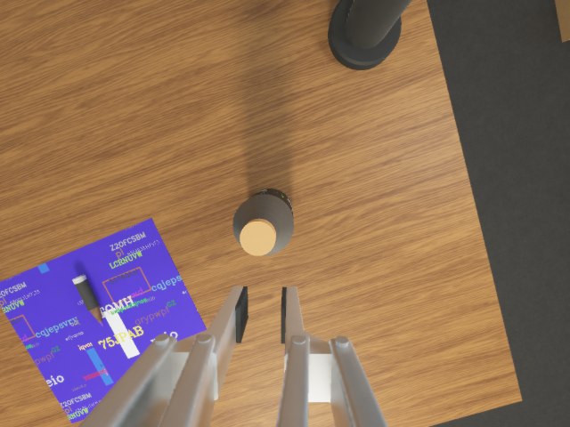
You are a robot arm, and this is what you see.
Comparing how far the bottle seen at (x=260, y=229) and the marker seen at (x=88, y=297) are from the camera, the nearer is the bottle.
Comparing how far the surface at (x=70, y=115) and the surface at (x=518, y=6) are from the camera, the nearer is the surface at (x=70, y=115).
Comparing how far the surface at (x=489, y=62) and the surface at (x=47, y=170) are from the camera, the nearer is the surface at (x=47, y=170).
